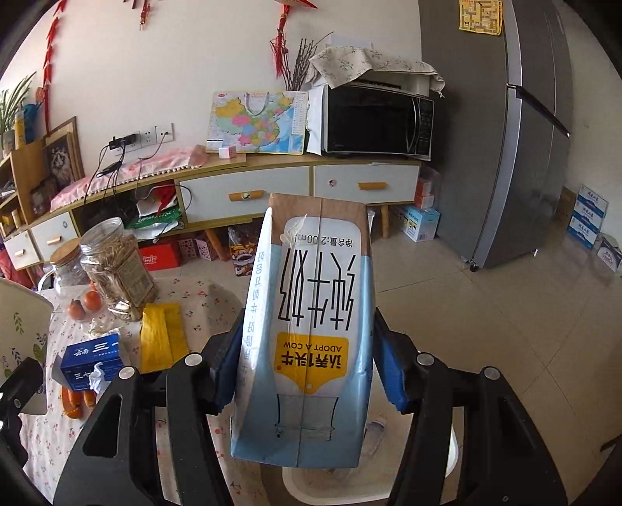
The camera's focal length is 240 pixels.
Going straight from the pale blue milk carton at column 311, row 319 to the surface at column 407, row 127 covers 938 mm.
Going straight from the surface at column 368, row 178 to the yellow packet at column 159, row 335 covers 871 mm.
Going straight from the surface at column 449, row 315 to the surface at column 322, row 322 covers 822 mm.
Going straight from the surface at column 262, row 261 to the surface at column 388, row 115 covers 875 mm.
